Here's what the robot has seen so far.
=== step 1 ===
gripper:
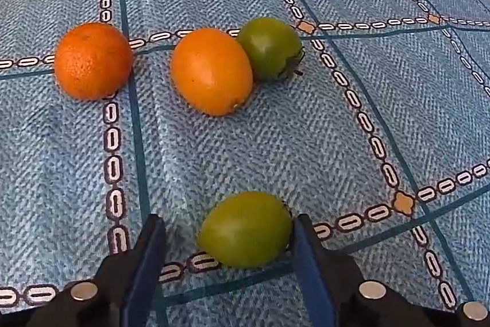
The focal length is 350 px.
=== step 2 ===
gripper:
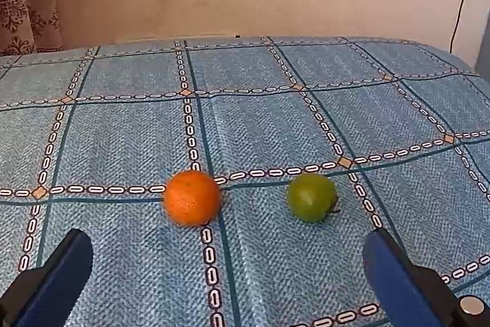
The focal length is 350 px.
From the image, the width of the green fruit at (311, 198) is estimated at 38 mm.
